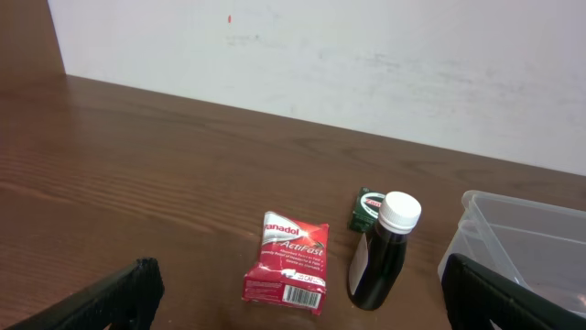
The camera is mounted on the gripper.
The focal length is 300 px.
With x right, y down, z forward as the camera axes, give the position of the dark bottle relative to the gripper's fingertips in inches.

(2.7, 1.5, 5.7)

